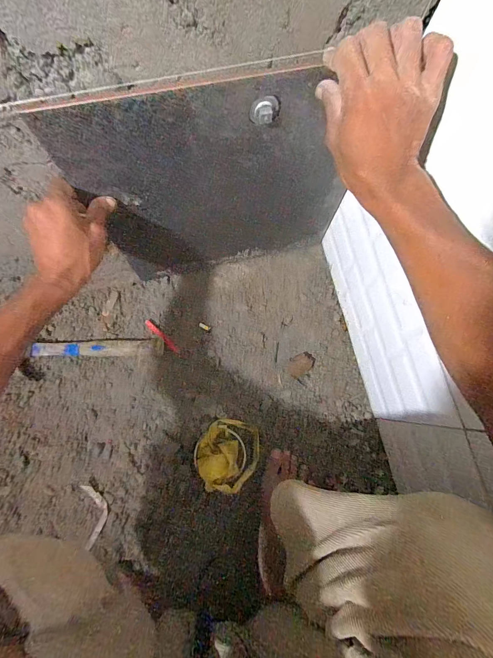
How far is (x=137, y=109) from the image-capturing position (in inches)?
12.55

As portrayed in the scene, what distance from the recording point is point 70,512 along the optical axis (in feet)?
2.017

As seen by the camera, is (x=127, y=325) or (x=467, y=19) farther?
(x=127, y=325)

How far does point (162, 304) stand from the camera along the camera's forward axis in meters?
0.689

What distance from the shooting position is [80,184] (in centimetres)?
39.3

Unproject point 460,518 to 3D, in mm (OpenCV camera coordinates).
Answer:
(142, 126, 211)

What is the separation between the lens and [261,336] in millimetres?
677

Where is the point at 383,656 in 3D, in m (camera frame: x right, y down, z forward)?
(0.085, 0.203, 0.196)

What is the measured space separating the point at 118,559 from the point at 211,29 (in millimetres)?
796

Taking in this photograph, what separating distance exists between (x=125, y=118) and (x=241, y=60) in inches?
5.06

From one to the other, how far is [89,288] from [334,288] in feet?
1.757

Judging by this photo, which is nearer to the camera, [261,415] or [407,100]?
[407,100]

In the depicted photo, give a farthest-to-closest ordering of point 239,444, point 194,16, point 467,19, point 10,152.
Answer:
point 239,444
point 10,152
point 467,19
point 194,16

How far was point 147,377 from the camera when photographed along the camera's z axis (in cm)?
65.3

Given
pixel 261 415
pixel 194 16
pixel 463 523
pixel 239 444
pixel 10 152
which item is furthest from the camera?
pixel 261 415

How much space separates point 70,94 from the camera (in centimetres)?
30.3

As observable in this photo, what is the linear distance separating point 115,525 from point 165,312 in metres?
0.428

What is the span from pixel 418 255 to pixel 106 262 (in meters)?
0.602

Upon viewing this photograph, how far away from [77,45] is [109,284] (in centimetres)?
47.5

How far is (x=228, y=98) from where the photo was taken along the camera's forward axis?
1.090ft

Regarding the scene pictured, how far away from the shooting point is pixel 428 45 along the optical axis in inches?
10.45

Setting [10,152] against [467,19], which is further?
[10,152]

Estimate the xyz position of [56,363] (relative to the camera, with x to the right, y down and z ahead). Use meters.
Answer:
(-0.409, 0.074, 0.682)
